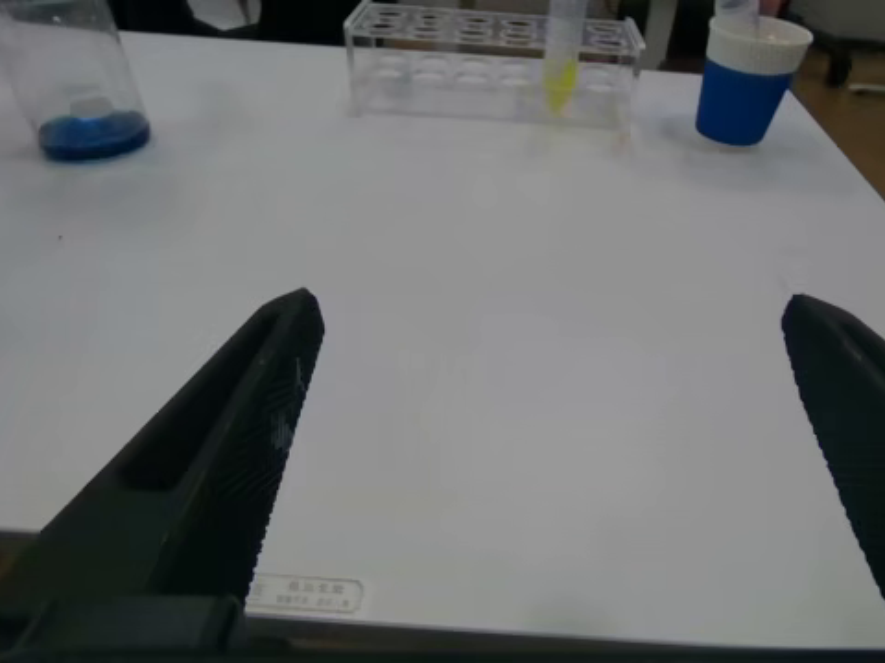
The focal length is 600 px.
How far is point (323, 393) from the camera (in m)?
0.284
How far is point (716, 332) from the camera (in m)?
0.334
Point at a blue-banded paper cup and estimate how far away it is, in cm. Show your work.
Location: (753, 58)
Edge pixels: (705, 74), (789, 86)
Apparent size = sqrt((789 - 705)^2 + (86 - 74)^2) = 85 px
True size: about 6.5 cm
Distance = focal length * true size / apparent size = 600 * 6.5 / 85 = 45.9 cm
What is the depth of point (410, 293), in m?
0.342
